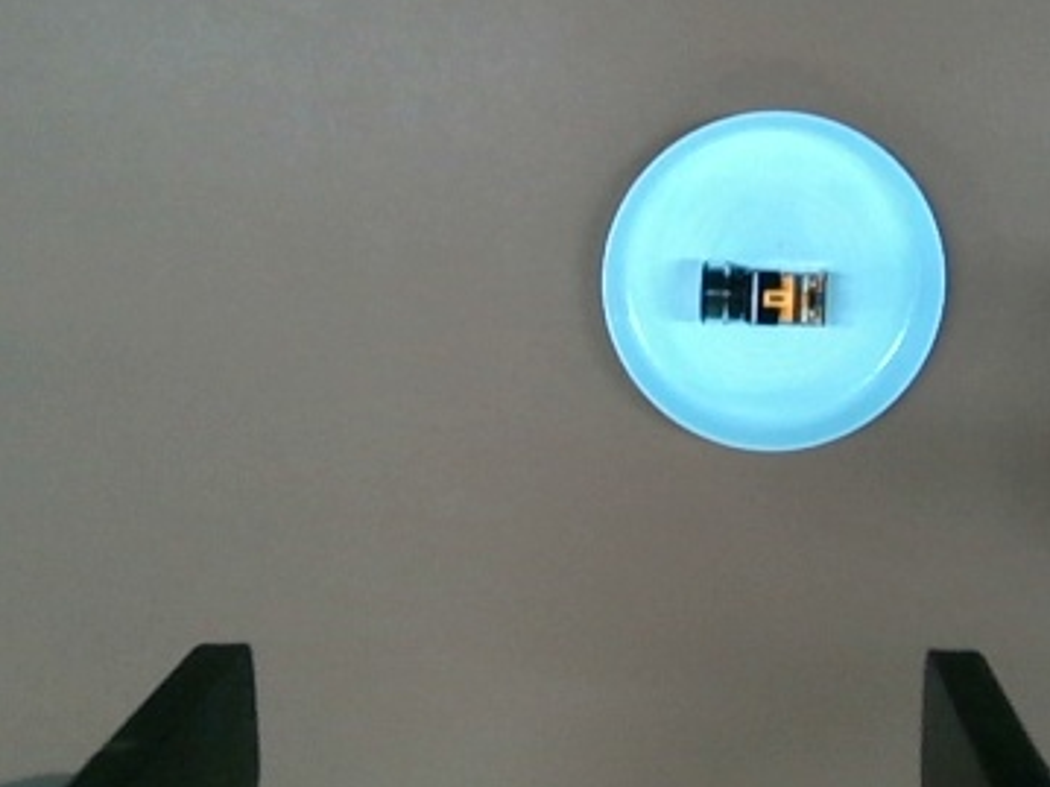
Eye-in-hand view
1. How much distance separates the camera from the blue plate?
a. 206.9 centimetres b. 113.6 centimetres c. 376.8 centimetres d. 62.4 centimetres
d
2. From this photo, how wide is the blue plate?
a. 18.5 centimetres b. 9.7 centimetres
a
